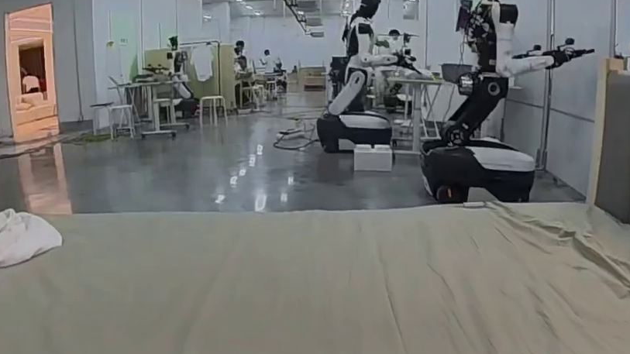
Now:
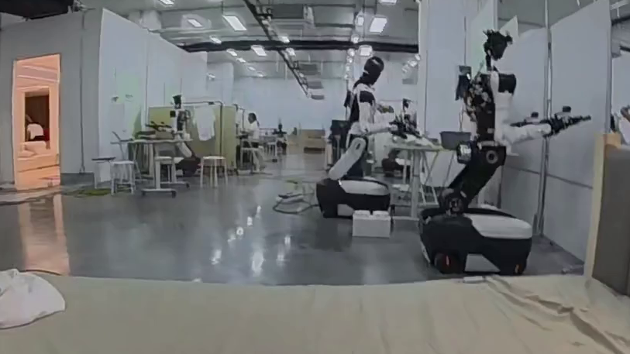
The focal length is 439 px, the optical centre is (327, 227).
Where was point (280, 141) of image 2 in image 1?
[280, 79]
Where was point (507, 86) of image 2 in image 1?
[508, 16]
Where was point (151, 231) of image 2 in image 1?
[152, 173]
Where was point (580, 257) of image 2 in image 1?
[582, 191]
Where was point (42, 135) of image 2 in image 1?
[38, 86]
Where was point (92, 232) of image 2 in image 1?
[93, 177]
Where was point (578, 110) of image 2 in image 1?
[581, 43]
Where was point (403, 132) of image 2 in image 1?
[403, 65]
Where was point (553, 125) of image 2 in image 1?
[556, 58]
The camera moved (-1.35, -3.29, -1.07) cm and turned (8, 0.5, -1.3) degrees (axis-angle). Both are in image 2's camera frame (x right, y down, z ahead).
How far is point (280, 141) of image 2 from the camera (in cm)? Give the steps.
Match in image 1: (280, 79)
Lens distortion: small
Without the rotation = (280, 79) rotated by (-8, -0.5, 1.3) degrees = (280, 143)
Shift in y = 143 - 141 = 2 px, too small to triangulate
Depth by eye ≈ 674.5 cm
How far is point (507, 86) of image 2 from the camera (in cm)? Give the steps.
Match in image 1: (508, 16)
Lens distortion: too large to triangulate
Depth by eye ≈ 229.4 cm
